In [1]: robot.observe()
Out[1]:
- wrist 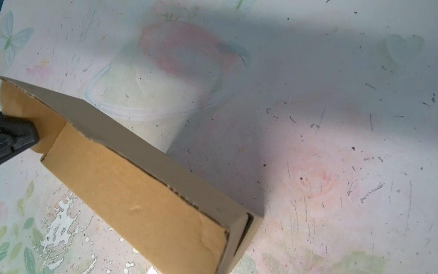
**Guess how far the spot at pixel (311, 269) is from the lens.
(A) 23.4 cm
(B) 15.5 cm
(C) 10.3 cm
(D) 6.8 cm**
A

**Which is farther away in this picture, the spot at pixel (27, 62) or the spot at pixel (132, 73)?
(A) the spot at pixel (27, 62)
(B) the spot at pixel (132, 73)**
A

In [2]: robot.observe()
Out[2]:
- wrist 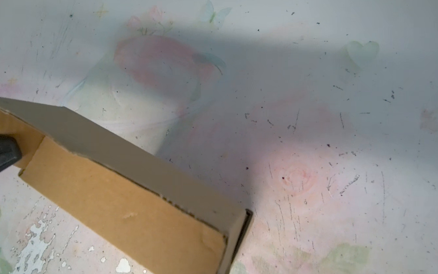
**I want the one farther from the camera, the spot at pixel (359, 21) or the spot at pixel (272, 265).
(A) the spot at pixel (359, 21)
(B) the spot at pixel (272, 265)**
A

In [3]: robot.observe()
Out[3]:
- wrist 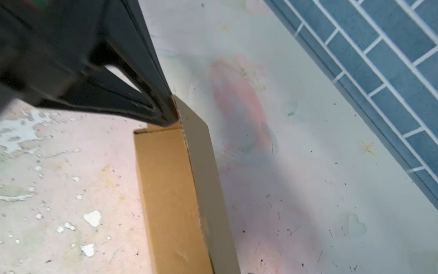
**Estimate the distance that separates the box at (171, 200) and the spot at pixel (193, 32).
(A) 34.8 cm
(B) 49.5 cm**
A

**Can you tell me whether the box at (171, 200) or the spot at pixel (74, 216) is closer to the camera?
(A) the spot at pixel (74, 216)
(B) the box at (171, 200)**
B

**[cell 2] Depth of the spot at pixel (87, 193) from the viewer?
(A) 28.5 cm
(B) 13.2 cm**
B

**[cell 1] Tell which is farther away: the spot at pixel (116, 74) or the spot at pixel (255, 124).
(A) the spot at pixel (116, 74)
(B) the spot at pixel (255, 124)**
A

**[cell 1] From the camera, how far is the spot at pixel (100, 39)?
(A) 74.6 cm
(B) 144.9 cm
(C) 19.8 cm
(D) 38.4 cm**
D

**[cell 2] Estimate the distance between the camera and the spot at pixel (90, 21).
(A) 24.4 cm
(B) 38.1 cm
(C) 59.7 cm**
B

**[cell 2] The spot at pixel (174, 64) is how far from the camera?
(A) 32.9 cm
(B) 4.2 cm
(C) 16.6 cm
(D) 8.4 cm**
A

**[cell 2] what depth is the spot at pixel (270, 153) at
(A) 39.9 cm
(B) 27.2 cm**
B

